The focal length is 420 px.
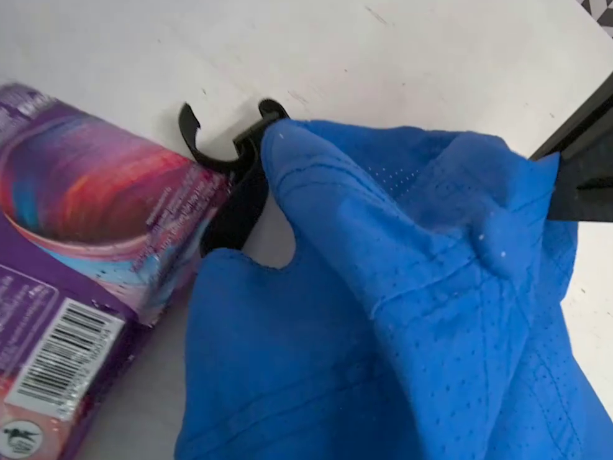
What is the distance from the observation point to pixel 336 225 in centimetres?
10.7

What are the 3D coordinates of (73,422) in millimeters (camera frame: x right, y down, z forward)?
(-79, 64, 157)

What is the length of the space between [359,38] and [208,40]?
0.099m

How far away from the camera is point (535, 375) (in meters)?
0.111

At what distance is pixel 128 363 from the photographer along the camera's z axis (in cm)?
17.6

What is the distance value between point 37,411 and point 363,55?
0.848 ft

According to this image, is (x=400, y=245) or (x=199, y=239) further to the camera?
(x=199, y=239)

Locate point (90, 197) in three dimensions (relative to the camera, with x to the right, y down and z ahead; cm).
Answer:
(-8.1, -0.9, 19.0)

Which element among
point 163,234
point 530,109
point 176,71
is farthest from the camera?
point 530,109

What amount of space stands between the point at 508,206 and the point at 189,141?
0.167m

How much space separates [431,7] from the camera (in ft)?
1.147

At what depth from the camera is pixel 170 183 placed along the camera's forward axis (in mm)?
203

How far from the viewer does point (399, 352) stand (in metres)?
0.084

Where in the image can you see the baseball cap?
(354, 398)

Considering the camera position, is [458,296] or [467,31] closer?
[458,296]

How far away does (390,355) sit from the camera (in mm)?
85

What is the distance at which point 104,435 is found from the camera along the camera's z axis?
6.60 inches

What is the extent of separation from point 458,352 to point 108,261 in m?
0.142
